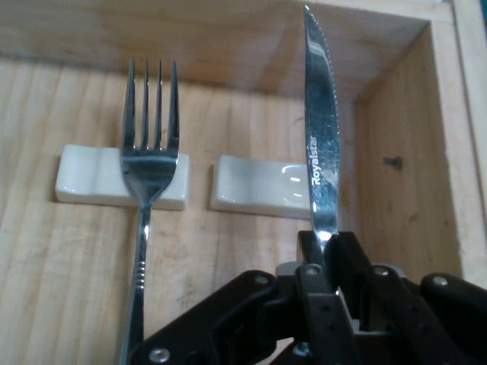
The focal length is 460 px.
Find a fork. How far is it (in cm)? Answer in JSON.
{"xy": [148, 175], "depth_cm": 26.1}
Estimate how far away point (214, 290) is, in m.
0.264
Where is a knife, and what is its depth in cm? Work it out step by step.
Position in the image: (321, 144)
Edges: (305, 136), (338, 135)
Apparent size = √((338 − 305)² + (136 − 135)²) = 33 px
Actual size ≈ 1.4 cm
Depth = focal length × actual size / apparent size = 460 × 1.4 / 33 = 19.5 cm
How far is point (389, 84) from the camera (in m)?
0.290
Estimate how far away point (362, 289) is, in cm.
14.1
